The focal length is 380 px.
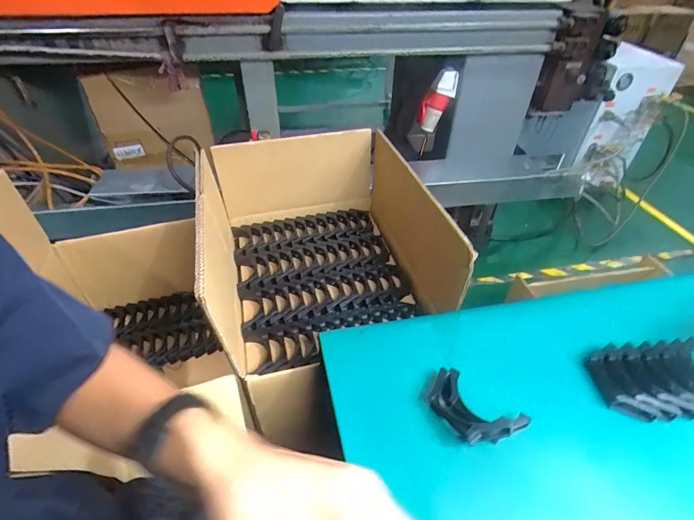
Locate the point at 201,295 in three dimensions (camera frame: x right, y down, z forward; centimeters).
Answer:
(-16.2, 3.9, 42.7)

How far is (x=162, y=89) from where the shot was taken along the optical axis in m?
1.275

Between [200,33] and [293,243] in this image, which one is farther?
[200,33]

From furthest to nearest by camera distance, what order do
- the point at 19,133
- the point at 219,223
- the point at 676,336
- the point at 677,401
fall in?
the point at 19,133 > the point at 219,223 > the point at 676,336 > the point at 677,401

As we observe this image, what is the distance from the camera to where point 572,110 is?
1.748m

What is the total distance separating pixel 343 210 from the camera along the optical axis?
85.4cm

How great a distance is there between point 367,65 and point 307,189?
2.078 m

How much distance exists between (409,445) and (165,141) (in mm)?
1373

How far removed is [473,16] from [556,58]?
0.534m

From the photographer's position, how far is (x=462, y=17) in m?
1.146

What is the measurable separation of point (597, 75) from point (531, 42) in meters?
0.374

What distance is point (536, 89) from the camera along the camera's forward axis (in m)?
1.611

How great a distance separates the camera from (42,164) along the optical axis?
1.174m

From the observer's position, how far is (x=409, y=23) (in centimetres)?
112.2

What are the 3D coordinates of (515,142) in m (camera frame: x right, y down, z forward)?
(0.852, -0.590, 1.938)

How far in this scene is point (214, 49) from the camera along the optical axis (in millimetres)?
1056

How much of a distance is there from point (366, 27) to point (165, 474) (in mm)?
1279

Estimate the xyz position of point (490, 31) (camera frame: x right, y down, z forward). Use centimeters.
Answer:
(46.7, -74.7, 125.4)

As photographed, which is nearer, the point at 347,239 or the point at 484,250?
the point at 347,239

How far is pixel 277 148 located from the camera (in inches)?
29.36

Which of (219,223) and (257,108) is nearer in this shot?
(219,223)

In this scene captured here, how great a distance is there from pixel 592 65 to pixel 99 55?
64.86 inches

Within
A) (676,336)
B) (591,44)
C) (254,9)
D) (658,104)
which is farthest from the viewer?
(658,104)
